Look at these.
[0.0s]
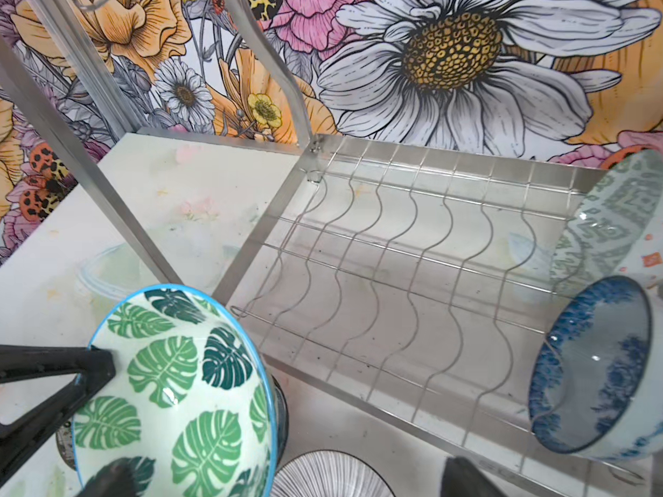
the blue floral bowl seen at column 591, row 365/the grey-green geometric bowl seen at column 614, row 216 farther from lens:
grey-green geometric bowl
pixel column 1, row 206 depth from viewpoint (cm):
56.9
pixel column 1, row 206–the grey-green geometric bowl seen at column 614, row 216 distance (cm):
85.1
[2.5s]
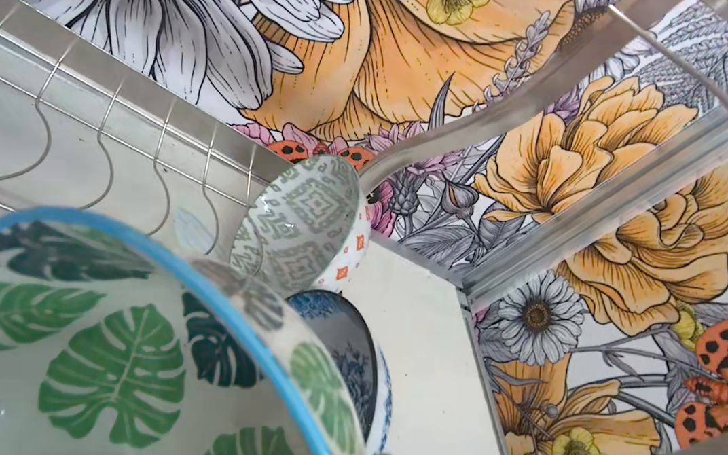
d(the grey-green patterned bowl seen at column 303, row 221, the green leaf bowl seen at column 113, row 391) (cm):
24.7
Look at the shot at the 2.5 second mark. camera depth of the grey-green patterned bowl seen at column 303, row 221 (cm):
37.5
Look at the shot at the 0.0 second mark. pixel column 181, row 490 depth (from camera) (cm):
18.1
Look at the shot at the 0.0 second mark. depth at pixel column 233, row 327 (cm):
16.9
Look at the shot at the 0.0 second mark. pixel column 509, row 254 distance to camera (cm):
41.6
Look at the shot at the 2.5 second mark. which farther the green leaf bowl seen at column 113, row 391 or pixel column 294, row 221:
pixel column 294, row 221
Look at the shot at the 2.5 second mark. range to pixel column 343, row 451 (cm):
7.3
